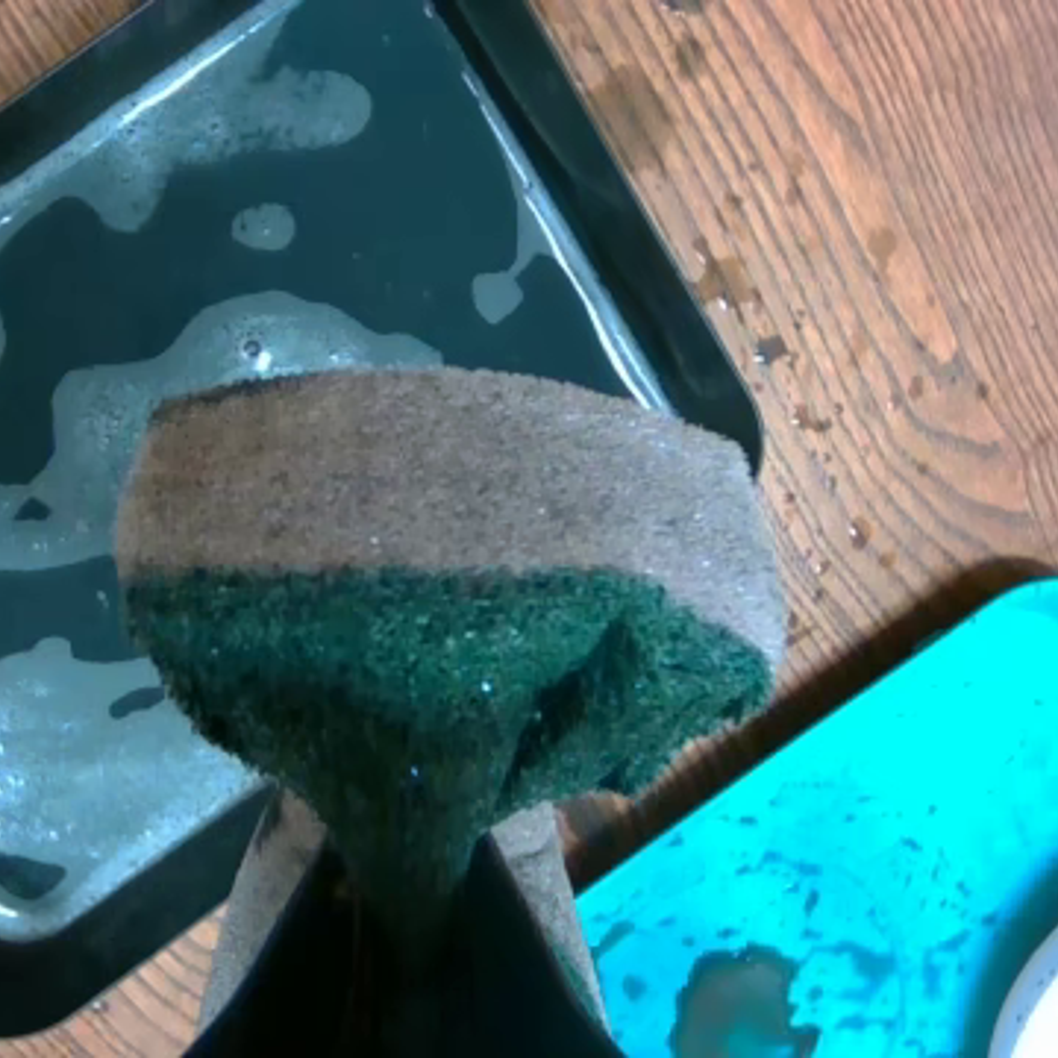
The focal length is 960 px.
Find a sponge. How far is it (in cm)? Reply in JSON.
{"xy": [454, 606], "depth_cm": 7.2}
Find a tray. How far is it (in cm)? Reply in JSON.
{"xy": [821, 927], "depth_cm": 34.6}
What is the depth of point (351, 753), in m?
0.076
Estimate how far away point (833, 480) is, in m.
0.316
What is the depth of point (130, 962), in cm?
25.6
